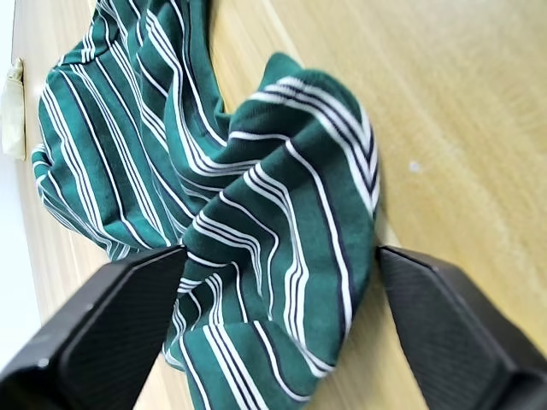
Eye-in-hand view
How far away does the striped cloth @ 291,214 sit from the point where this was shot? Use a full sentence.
The camera is separated from the striped cloth @ 291,214 by 0.106 metres.
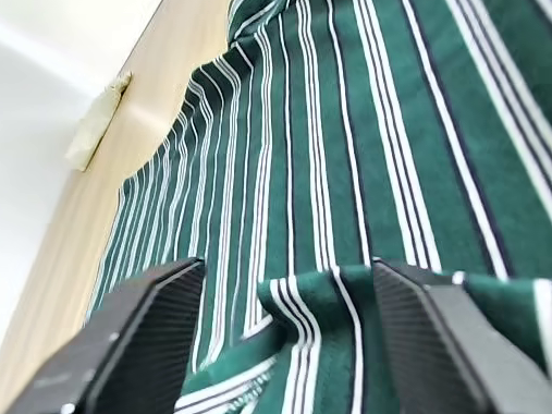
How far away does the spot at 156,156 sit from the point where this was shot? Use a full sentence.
The camera is separated from the spot at 156,156 by 0.373 metres.
